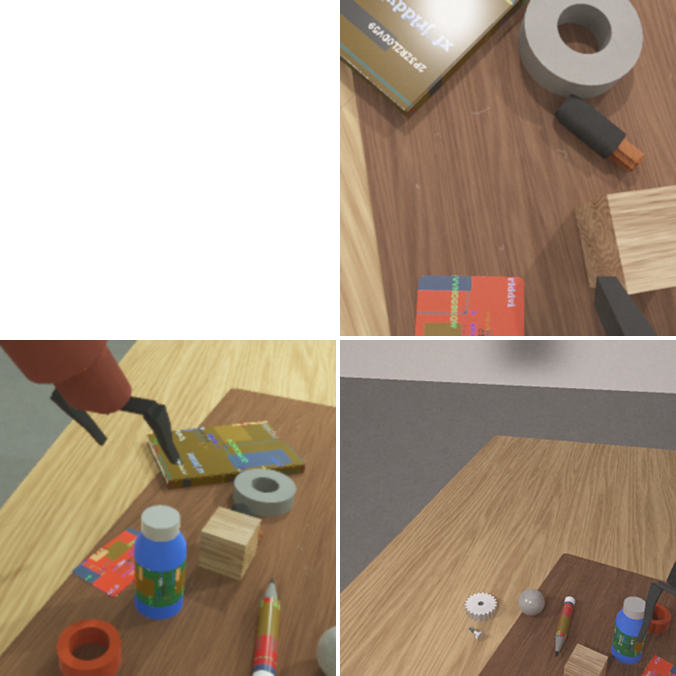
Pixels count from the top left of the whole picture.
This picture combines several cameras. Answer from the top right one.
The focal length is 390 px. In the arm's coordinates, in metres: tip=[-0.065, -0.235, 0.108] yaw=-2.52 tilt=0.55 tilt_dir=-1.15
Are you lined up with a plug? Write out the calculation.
Plug: pixel (597, 132)
Spot straight below the gripper: (443, 275)
Gap right in the picture: about 0.082 m
Gap up in the picture: about 0.077 m
Picture right, in the arm's axes = (cos(yaw), sin(yaw)) = (cos(-2.52), sin(-2.52)) = (-0.813, -0.582)
Picture up, in the arm's axes = (-sin(yaw), cos(yaw)) = (0.582, -0.813)
Move = gap right * picture right + gap up * picture up = 0.082 * (-0.813, -0.582) + 0.077 * (0.582, -0.813) = (-0.022, -0.110) m
Goal = tip + move = (-0.065, -0.235) + (-0.022, -0.110) = (-0.087, -0.345) m
Distance to move = sqrt((-0.022)^2 + (-0.110)^2) = 0.112 m
Lined up (within 0.02 m)? 0.112 >= 0.02, so no
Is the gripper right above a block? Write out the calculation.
Block: pixel (646, 238)
Spot straight below the gripper: (443, 275)
Gap right in the picture: about 0.088 m
Gap up in the picture: about 0.018 m
Picture right, in the arm's axes = (cos(yaw), sin(yaw)) = (cos(-2.52), sin(-2.52)) = (-0.813, -0.582)
Picture up, in the arm's axes = (-sin(yaw), cos(yaw)) = (0.582, -0.813)
Move = gap right * picture right + gap up * picture up = 0.088 * (-0.813, -0.582) + 0.018 * (0.582, -0.813) = (-0.061, -0.066) m
Goal = tip + move = (-0.065, -0.235) + (-0.061, -0.066) = (-0.126, -0.301) m
Distance to move = sqrt((-0.061)^2 + (-0.066)^2) = 0.090 m
Lined up (within 0.02 m)? 0.090 >= 0.02, so no
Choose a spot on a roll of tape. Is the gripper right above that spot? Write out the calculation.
Roll of tape: pixel (570, 66)
Spot straight below the gripper: (443, 275)
Gap right in the picture: about 0.066 m
Gap up in the picture: about 0.113 m
Picture right, in the arm's axes = (cos(yaw), sin(yaw)) = (cos(-2.52), sin(-2.52)) = (-0.813, -0.582)
Picture up, in the arm's axes = (-sin(yaw), cos(yaw)) = (0.582, -0.813)
Move = gap right * picture right + gap up * picture up = 0.066 * (-0.813, -0.582) + 0.113 * (0.582, -0.813) = (0.012, -0.130) m
Goal = tip + move = (-0.065, -0.235) + (0.012, -0.130) = (-0.053, -0.365) m
Distance to move = sqrt(0.012^2 + (-0.130)^2) = 0.131 m
Lined up (within 0.02 m)? 0.131 >= 0.02, so no
